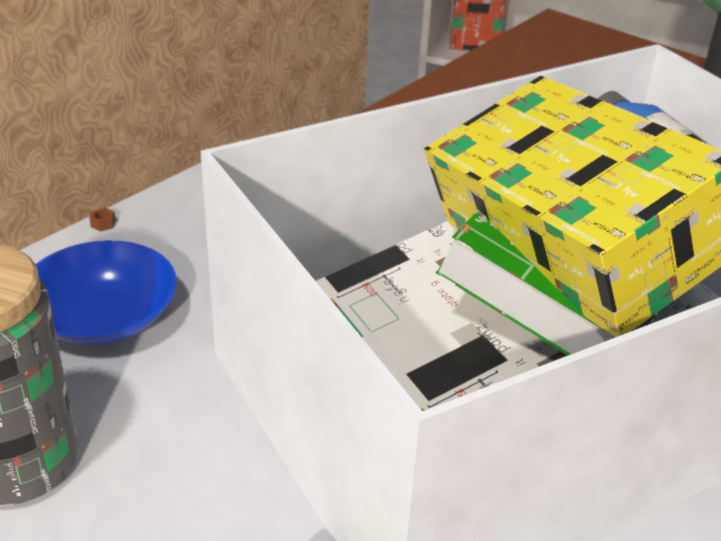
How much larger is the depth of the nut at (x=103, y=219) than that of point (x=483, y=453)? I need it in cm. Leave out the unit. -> 35.3
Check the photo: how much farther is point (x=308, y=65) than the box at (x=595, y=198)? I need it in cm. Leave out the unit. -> 88.1
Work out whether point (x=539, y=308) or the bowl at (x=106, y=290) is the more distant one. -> bowl at (x=106, y=290)
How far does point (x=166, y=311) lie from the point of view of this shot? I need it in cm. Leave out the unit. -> 75.0
